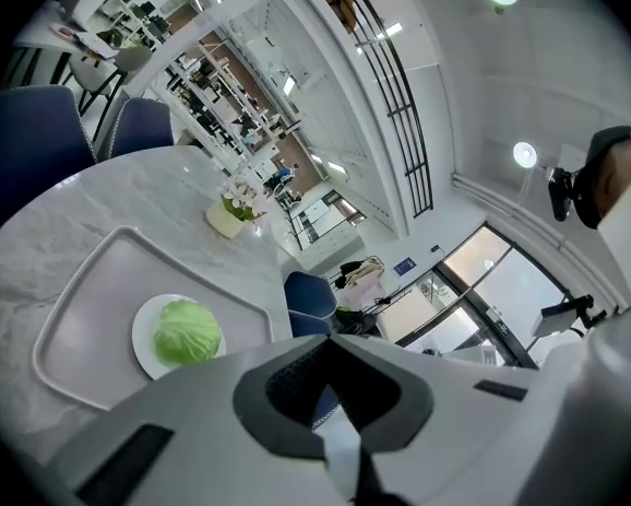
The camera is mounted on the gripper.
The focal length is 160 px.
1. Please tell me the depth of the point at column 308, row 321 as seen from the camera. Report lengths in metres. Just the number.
0.609
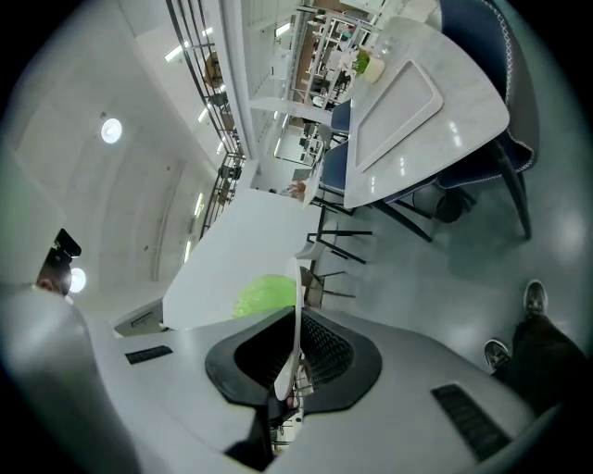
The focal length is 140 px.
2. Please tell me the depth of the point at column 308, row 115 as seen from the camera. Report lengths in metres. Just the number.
2.459
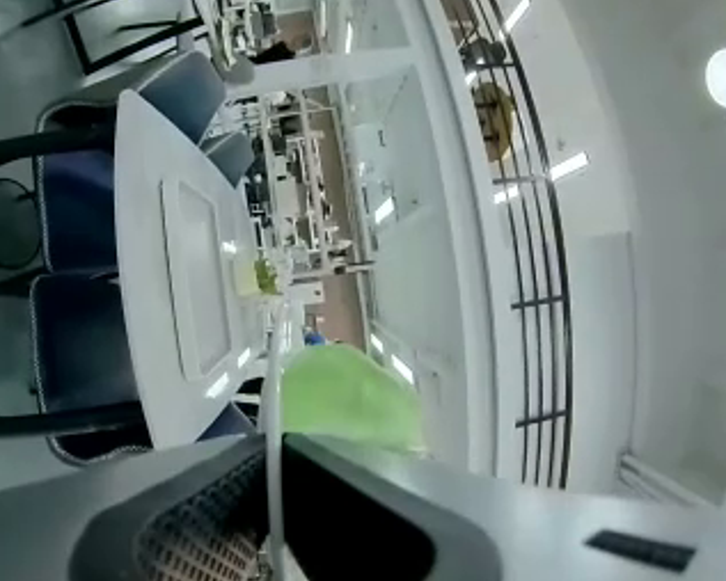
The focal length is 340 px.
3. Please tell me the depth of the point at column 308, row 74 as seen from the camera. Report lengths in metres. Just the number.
3.094
